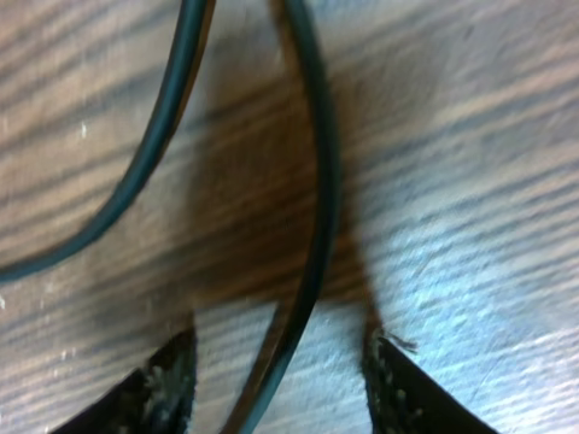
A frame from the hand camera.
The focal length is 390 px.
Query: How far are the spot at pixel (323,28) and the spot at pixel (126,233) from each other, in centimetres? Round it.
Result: approx 6cm
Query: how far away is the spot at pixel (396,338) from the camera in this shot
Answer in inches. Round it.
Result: Its depth is about 4in.
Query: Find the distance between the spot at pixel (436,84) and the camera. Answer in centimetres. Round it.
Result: 7cm.
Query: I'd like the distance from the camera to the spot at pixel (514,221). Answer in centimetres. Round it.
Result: It's roughly 8cm from the lens.
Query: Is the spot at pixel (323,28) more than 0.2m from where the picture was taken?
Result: No.
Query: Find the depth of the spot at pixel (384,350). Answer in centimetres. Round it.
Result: I'd estimate 8cm.
